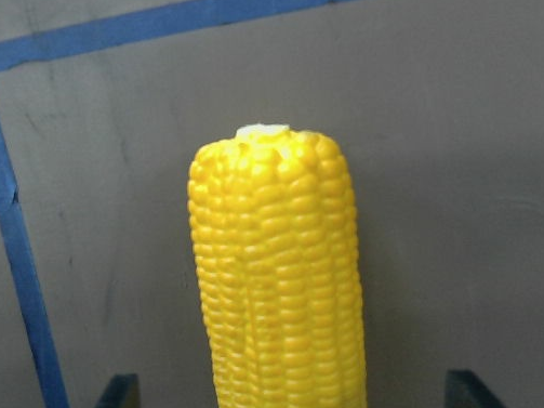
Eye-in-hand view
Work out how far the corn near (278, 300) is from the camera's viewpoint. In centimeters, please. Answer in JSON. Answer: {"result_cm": 14.1}
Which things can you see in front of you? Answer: I see an ear of corn, blue tape, a grey surface, and two dark gripper tips.
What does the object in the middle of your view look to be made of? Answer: It looks like molded plastic.
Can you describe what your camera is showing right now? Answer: A yellow ear of corn lies on a dull grey surface marked with strips of blue tape, with dark blurry tips showing at the bottom corners.
